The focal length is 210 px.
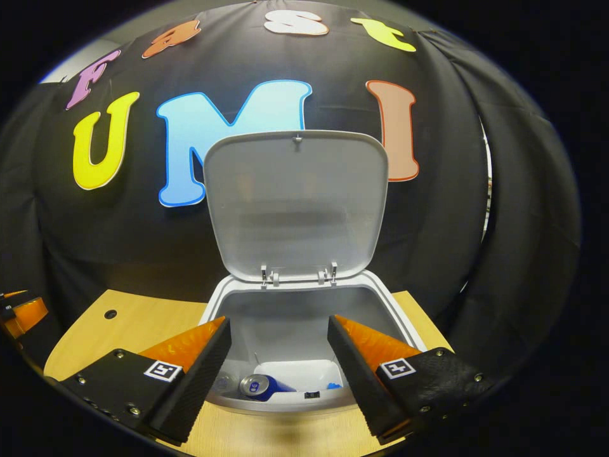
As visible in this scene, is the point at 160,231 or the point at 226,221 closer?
the point at 226,221

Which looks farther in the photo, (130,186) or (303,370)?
(130,186)

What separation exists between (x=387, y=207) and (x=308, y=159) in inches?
13.93

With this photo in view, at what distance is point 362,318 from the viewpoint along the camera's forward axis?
25.2 cm

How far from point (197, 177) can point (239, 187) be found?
0.794 feet

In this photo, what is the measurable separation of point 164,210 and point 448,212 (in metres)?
0.755

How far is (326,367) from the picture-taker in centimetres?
32.1

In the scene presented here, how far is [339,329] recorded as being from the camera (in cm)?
12.0

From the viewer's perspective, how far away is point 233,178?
0.607 ft

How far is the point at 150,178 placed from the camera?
1.153ft

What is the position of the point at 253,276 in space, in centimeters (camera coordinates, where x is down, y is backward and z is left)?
(7.1, -24.9, 6.5)

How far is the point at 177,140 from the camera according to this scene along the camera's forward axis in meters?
0.327

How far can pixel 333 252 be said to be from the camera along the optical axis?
241 mm

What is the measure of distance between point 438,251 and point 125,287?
1045mm

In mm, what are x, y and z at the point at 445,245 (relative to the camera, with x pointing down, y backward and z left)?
(53, -514, -441)

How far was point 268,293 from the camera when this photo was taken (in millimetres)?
249

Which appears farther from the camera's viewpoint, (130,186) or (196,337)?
(130,186)
